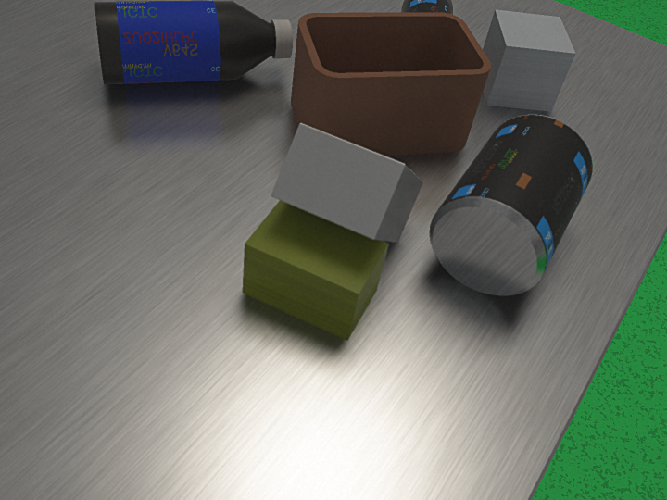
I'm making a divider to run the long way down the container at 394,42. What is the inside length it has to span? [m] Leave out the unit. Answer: 0.120
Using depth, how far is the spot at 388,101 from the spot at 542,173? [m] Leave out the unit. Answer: 0.127
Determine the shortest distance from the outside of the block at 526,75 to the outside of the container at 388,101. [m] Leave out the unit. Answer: 0.035
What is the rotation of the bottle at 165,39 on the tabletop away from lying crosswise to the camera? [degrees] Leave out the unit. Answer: 14
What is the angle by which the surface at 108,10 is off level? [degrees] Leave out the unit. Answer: 7
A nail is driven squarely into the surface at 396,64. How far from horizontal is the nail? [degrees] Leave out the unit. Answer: 0
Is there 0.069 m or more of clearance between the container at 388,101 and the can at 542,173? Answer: no
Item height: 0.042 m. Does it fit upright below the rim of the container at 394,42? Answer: yes
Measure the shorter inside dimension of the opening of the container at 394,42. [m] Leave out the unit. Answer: 0.073
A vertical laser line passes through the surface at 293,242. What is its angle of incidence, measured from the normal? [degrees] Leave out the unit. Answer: 0
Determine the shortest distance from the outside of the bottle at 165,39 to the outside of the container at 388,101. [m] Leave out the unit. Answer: 0.017
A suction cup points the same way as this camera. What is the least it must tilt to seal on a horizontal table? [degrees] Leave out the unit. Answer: 43
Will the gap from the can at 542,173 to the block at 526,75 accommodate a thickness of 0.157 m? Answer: no
